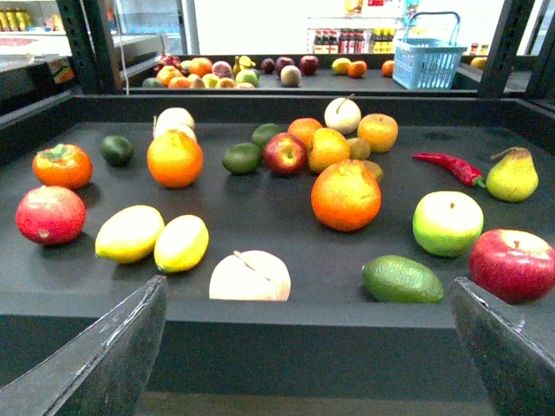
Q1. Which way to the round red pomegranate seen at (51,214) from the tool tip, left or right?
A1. left

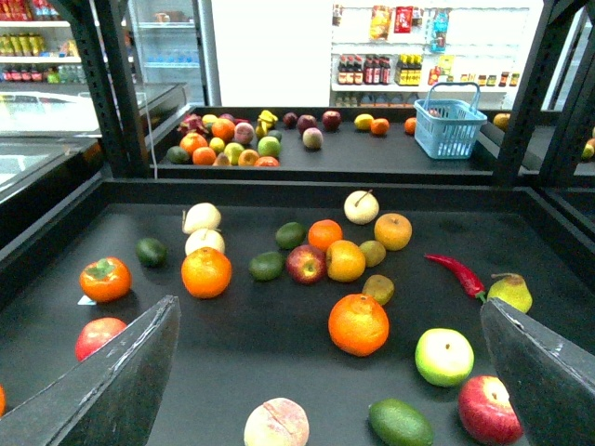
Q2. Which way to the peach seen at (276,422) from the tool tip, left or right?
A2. left

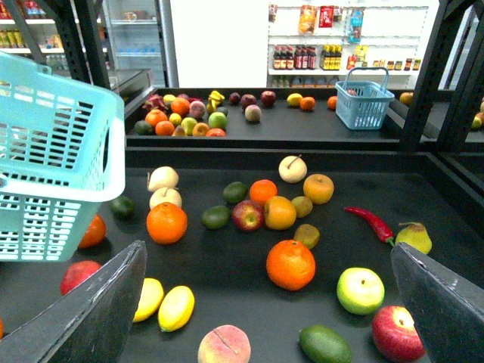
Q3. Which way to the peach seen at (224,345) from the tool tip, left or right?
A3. left

